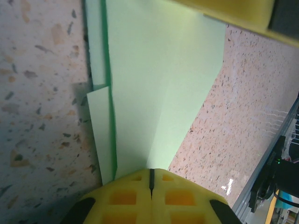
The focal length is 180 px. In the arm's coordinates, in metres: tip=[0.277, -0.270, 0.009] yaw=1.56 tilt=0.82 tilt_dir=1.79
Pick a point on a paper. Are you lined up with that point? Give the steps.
Paper: pixel (154, 84)
Going straight down, the gripper lands at: (147, 176)
Error right in the image ≈ 0.003 m
Error up in the image ≈ 0.048 m
Image right, in the arm's axes = (cos(yaw), sin(yaw)) = (cos(1.56), sin(1.56)) = (0.011, 1.000)
Image up, in the arm's axes = (-sin(yaw), cos(yaw)) = (-1.000, 0.011)
Move = error right · image right + error up · image up = 0.003 · (0.011, 1.000) + 0.048 · (-1.000, 0.011) = (-0.048, 0.004) m
Target = tip + move = (0.277, -0.270) + (-0.048, 0.004) = (0.229, -0.266) m
Length of the move = √((-0.048)² + 0.004²) = 0.048 m
Lined up (within 0.02 m)? 0.048 ≥ 0.02, so no
